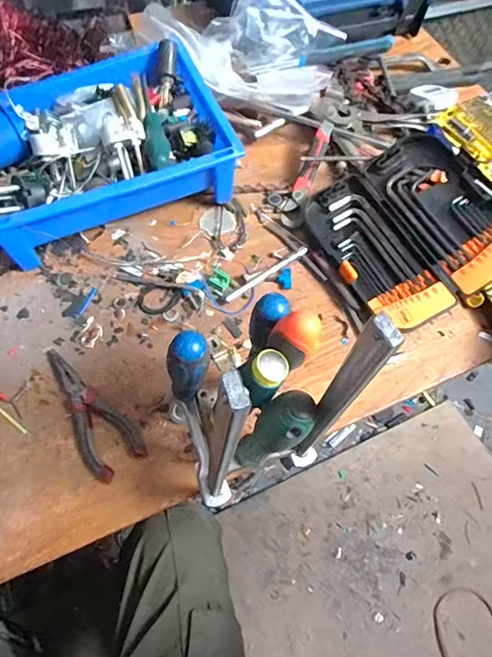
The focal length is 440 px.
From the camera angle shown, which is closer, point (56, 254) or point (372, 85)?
point (56, 254)

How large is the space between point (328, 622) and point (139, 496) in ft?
2.644

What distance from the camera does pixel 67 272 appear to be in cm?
55.0

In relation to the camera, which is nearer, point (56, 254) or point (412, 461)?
point (56, 254)

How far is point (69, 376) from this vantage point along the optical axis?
0.483m

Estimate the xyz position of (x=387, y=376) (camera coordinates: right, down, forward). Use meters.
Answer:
(0.163, 0.056, 0.505)

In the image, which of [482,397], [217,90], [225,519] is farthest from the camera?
[482,397]

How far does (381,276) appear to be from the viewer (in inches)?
21.30

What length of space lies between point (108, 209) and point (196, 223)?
0.118 meters

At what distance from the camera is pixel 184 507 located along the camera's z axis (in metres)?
0.626

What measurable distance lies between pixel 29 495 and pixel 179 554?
0.227m

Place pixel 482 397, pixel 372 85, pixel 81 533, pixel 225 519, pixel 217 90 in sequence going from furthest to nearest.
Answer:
1. pixel 482 397
2. pixel 225 519
3. pixel 372 85
4. pixel 217 90
5. pixel 81 533

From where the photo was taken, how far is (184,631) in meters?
0.523

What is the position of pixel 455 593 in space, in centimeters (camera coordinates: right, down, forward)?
(49.0, 61.9, 102.1)

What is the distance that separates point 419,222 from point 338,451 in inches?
30.95

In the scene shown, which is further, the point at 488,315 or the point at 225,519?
the point at 225,519

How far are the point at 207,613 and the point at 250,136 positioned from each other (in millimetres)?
653

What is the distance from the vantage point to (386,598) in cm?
101.3

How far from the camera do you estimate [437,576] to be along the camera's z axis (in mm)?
1038

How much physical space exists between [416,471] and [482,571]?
0.260 meters

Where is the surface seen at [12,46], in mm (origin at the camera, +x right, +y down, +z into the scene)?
(-303, -366, 575)

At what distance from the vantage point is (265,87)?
65.0cm

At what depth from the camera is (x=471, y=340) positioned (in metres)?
0.530
